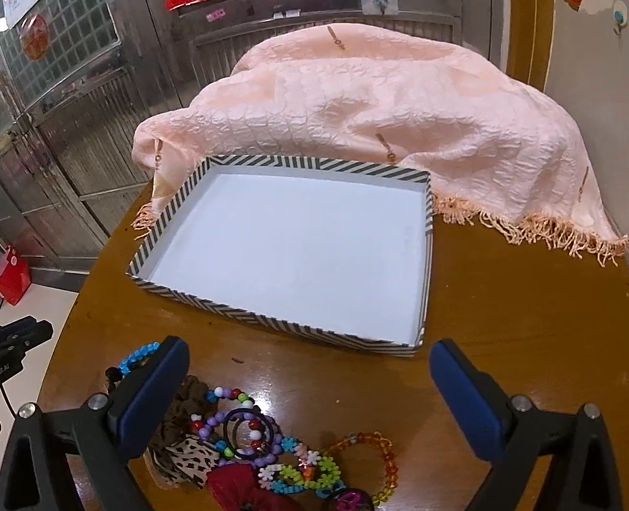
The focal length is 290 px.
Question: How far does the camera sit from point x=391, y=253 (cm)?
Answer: Depth: 31.2 cm.

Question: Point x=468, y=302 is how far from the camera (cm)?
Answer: Maybe 26.8 cm.

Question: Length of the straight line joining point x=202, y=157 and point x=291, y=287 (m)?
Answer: My estimate is 0.290 m.

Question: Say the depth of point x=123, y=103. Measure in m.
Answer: I'd estimate 0.648 m.

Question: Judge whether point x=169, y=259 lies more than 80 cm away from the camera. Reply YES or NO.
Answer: NO

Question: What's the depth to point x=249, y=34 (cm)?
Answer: Estimated at 50.9 cm.

